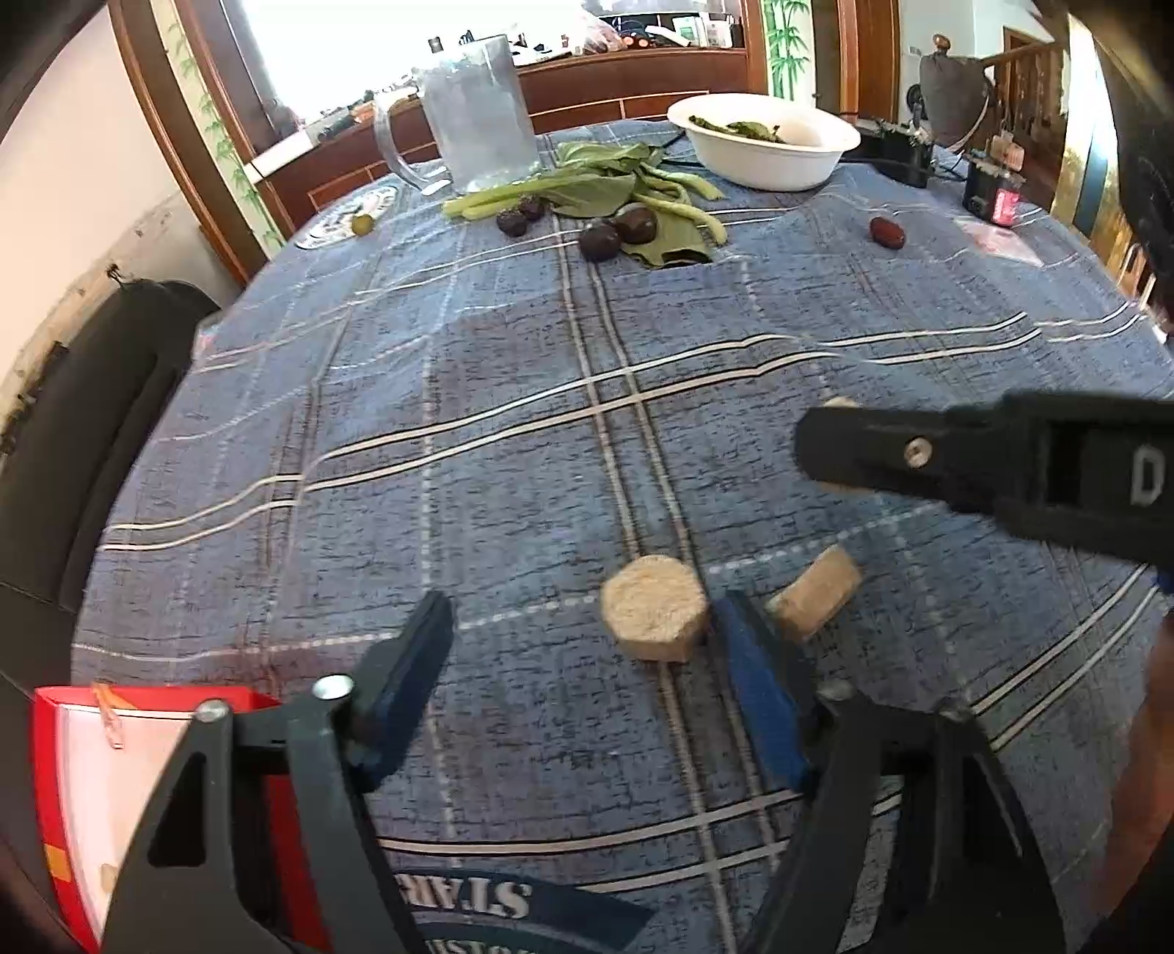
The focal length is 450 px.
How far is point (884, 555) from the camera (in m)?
0.117
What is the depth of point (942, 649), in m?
0.096
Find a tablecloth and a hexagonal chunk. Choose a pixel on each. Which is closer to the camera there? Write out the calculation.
Tablecloth: pixel (514, 412), depth ≈ 17.4 cm
Hexagonal chunk: pixel (655, 618), depth ≈ 10.8 cm
Comparison: 10.8 < 17.4
Closer to the camera: hexagonal chunk
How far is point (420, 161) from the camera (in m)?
0.760
